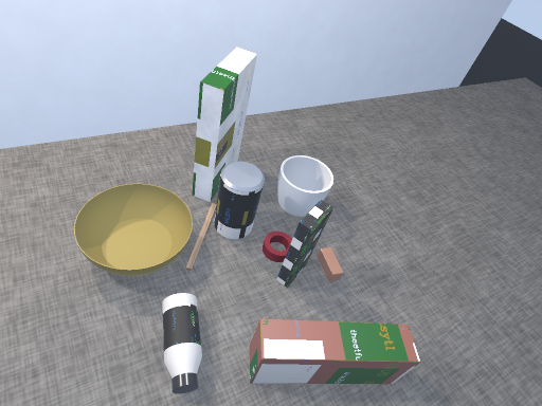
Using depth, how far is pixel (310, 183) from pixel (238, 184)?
about 22 cm

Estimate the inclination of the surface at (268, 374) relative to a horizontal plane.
about 90°

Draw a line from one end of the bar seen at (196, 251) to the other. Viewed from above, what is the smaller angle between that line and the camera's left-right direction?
about 80°

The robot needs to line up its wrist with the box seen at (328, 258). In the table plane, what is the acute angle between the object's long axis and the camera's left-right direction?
about 73°

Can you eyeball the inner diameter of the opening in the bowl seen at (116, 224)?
about 16 cm

